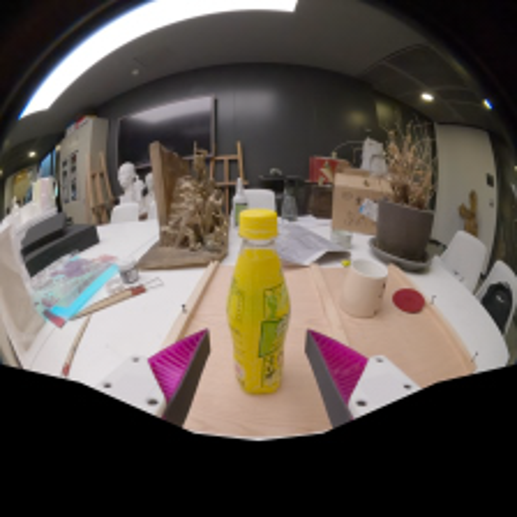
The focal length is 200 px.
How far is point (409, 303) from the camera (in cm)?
36.1
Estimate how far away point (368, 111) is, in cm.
199.9
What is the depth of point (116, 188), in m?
2.35
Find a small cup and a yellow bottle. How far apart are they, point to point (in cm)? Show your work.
Small cup: at (363, 287), depth ~ 33.4 cm
Yellow bottle: at (257, 305), depth ~ 16.3 cm
Offset across the image ~ 19.4 cm
Depth offset = 33.4 - 16.3 = 17.1 cm
Total distance = sqrt(offset across the image**2 + depth offset**2) = sqrt(19.4**2 + 17.1**2) = 25.9 cm
